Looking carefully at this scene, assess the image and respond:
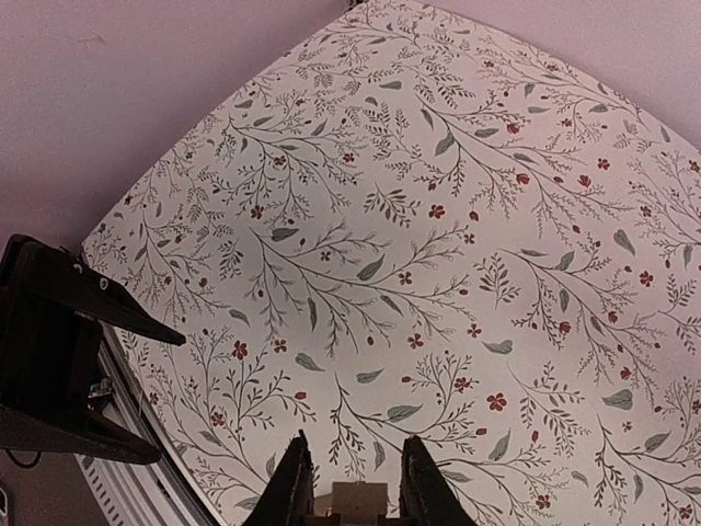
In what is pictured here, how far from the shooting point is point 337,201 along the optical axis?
0.412m

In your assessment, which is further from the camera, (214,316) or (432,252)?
(214,316)

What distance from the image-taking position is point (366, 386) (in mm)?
327

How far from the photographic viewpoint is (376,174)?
1.360 ft

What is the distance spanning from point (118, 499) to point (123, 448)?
0.350 m

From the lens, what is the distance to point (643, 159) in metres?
0.345

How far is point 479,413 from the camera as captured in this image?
294 millimetres

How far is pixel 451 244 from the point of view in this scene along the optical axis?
14.26 inches

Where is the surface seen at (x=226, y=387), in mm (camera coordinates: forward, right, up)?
(355, -130, -130)

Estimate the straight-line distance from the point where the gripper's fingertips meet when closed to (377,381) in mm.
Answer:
241

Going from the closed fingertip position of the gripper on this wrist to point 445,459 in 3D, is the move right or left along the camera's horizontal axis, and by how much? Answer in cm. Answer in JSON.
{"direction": "right", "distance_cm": 7.9}

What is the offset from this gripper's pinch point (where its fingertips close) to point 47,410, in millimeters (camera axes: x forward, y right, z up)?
(29, -141, -16)

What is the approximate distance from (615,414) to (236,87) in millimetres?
724

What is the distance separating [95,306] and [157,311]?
0.316m

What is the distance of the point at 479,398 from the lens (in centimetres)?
30.0

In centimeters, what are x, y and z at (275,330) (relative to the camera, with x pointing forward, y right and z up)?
(36.9, -7.8, -7.1)

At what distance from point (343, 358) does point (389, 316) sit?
59mm

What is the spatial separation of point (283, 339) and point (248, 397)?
70 mm

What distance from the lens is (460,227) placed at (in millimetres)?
367

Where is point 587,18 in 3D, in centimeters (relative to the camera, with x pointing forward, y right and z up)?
(34.9, 30.7, 31.7)

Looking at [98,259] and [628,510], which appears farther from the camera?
[98,259]

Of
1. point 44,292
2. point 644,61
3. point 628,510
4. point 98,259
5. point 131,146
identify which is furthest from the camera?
point 131,146

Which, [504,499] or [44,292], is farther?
[504,499]

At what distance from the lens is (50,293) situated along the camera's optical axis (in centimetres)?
12.2

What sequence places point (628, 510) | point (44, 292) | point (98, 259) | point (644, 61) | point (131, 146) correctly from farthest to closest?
point (131, 146) → point (98, 259) → point (644, 61) → point (628, 510) → point (44, 292)

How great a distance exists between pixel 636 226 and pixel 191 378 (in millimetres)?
510

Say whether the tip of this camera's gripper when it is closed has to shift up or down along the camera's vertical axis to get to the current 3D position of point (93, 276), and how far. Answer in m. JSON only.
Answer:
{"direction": "up", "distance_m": 0.044}
